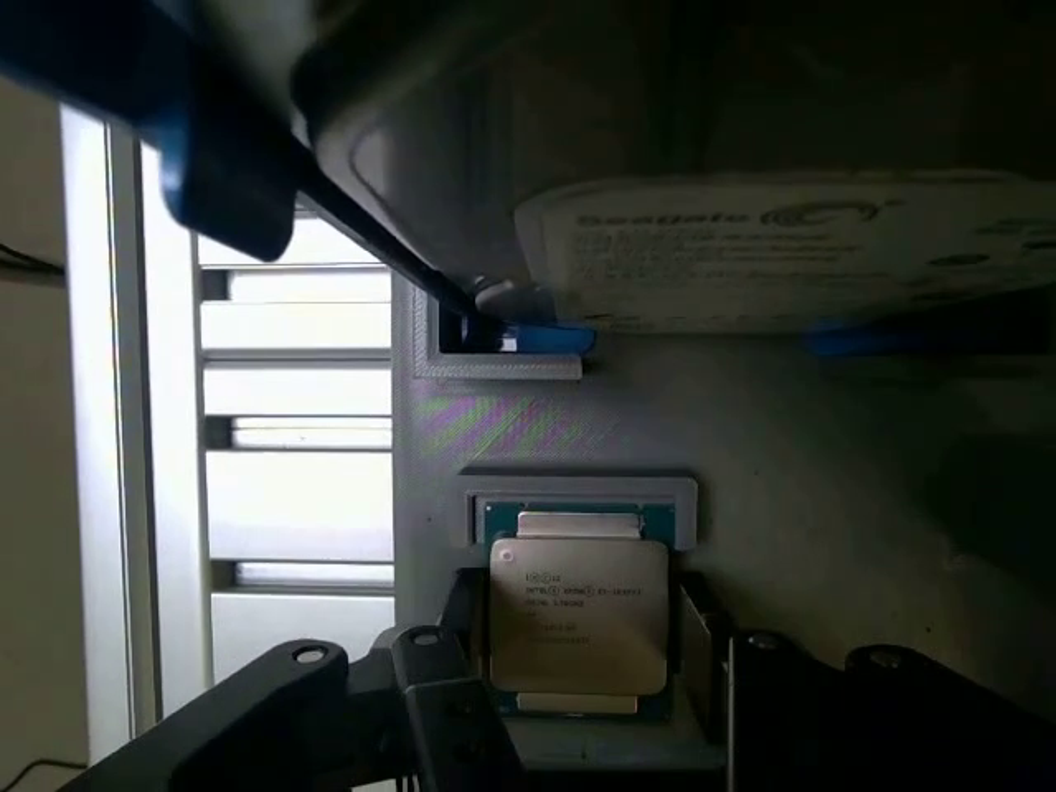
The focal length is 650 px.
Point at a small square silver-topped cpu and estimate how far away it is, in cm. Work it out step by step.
Pixel: (578, 622)
Edges: (579, 538), (579, 693)
Span in the image = 693 - 538 = 155 px
Real span ≈ 3.5 cm
Depth = focal length * real span / span in the image = 650 * 3.5 / 155 = 14.7 cm
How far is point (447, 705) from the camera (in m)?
0.084
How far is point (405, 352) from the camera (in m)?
0.162
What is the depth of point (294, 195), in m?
0.045
